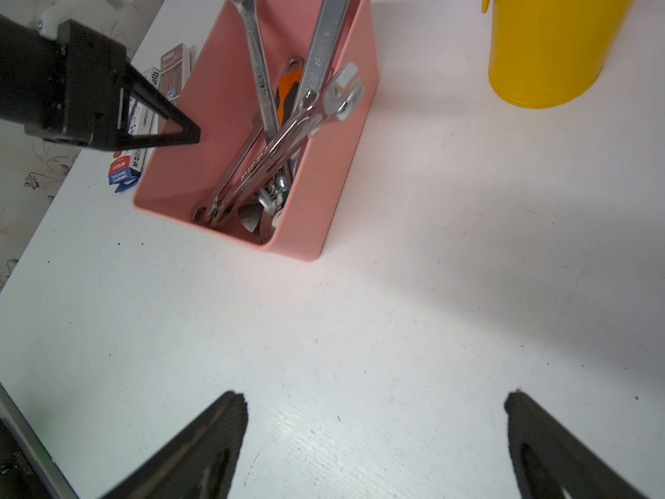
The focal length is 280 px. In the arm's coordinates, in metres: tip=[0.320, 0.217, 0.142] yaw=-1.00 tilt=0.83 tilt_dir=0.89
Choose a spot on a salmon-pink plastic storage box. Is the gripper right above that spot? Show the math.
Salmon-pink plastic storage box: at (184, 170)
Going straight down, the gripper lands at: (424, 373)
Gap right in the image ≈ -0.222 m
Gap up in the image ≈ 0.173 m
Image right, in the arm's axes = (cos(yaw), sin(yaw)) = (cos(-1.00), sin(-1.00)) = (0.540, -0.841)
Image up, in the arm's axes = (-sin(yaw), cos(yaw)) = (0.841, 0.540)
Move = gap right × image right + gap up × image up = -0.222 × (0.540, -0.841) + 0.173 × (0.841, 0.540) = (0.026, 0.280) m
New position = tip + move = (0.320, 0.217) + (0.026, 0.280) = (0.346, 0.497) m
Distance to move = √(0.026² + 0.280²) = 0.281 m
Lined up (within 0.02 m)? 0.281 ≥ 0.02, so no
